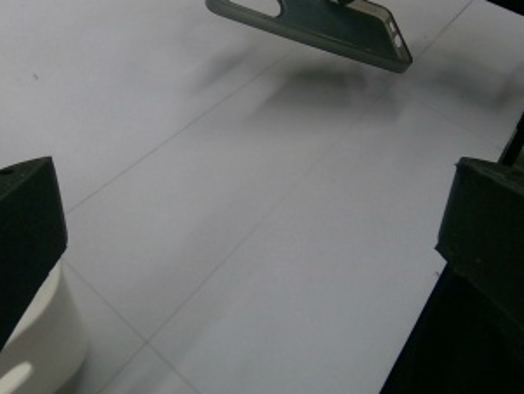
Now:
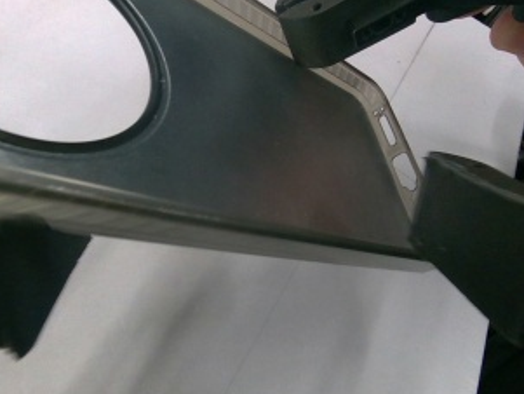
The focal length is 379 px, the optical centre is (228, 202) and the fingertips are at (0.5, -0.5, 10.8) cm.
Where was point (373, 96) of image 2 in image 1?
[385, 15]
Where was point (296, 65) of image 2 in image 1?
[340, 5]
